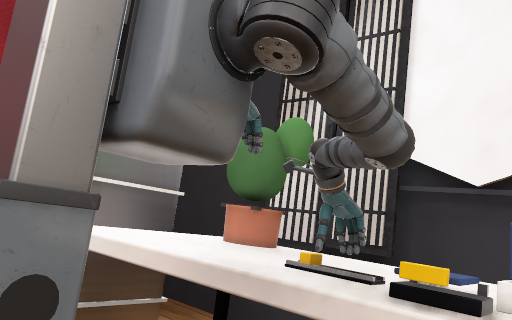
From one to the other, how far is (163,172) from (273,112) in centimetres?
159.1

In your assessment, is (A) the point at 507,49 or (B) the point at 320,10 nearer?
(B) the point at 320,10

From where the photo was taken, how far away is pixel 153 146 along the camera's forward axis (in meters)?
0.452

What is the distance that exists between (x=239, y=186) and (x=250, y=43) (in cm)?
126.3

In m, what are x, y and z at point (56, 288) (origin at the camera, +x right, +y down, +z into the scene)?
(-0.181, 0.117, 0.372)

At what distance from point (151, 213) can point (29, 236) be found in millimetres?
1944

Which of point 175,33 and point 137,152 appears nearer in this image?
point 175,33

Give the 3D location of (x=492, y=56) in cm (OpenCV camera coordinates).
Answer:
(139.2, -60.9, 241.4)

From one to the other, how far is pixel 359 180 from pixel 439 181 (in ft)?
1.628

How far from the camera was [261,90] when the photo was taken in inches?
150.17

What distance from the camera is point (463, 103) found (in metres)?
2.468

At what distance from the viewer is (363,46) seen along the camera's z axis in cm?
295.5

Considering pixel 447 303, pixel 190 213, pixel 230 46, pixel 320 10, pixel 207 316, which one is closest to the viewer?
pixel 320 10

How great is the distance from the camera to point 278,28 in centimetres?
39.5

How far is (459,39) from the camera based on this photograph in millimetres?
2560

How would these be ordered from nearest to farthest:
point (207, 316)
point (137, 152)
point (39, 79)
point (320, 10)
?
point (39, 79), point (320, 10), point (137, 152), point (207, 316)

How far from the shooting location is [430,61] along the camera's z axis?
2.654 meters

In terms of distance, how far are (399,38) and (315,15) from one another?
2.657m

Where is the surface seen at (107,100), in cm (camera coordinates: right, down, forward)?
(-15.4, -6.2, 42.4)

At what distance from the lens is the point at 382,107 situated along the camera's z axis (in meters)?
0.521

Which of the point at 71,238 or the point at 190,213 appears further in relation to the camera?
the point at 190,213

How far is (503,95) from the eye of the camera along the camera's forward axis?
2.334 m

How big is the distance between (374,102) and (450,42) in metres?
2.449
